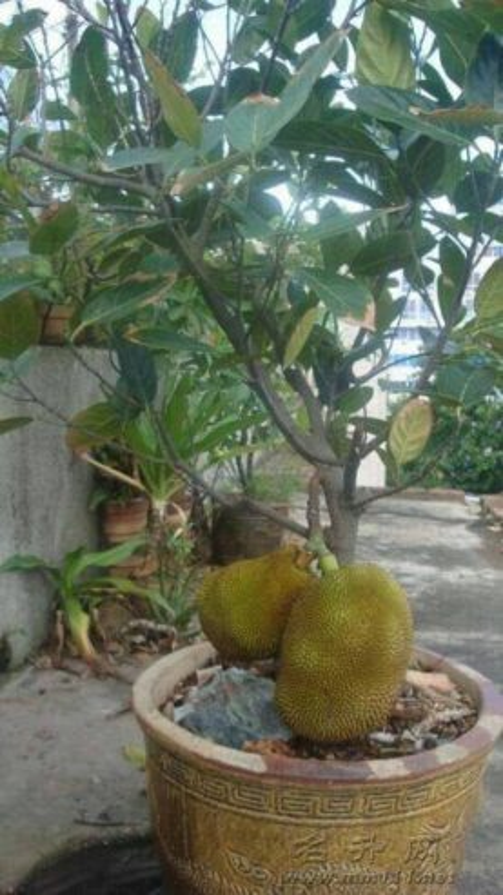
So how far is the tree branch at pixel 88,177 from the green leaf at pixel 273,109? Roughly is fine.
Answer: 0.4 m
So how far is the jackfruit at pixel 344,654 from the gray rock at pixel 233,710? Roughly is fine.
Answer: 0.3 m
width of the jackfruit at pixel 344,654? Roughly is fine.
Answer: 0.2 m
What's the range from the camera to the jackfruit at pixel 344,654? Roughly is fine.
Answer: 2.1 m
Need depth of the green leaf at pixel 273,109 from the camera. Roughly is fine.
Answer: 1.7 m
